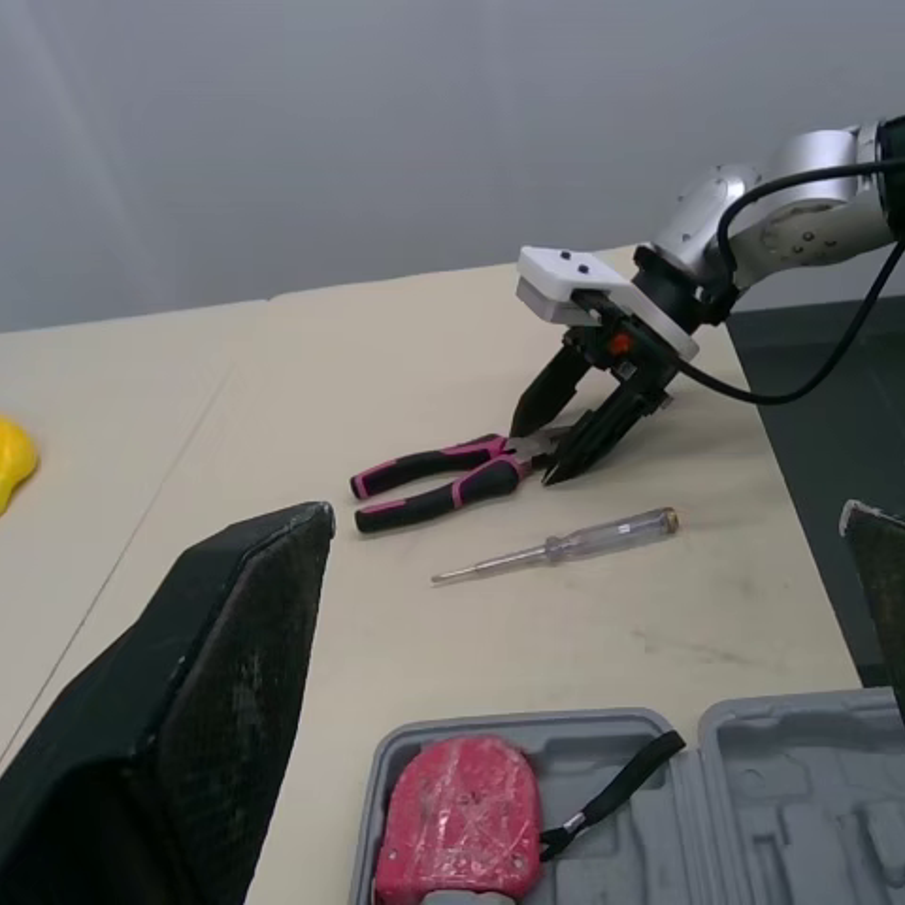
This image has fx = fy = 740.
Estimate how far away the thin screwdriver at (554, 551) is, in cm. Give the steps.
True span ≈ 13.0 cm
Edges: (435, 583), (677, 519)
Span in the image = √((677 - 435)² + (583 - 519)²) = 250 px
Depth = focal length × true span / span in the image = 740 × 13.0 / 250 = 38.5 cm
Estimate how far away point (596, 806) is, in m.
0.272
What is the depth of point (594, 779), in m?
0.285
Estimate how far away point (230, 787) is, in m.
0.067
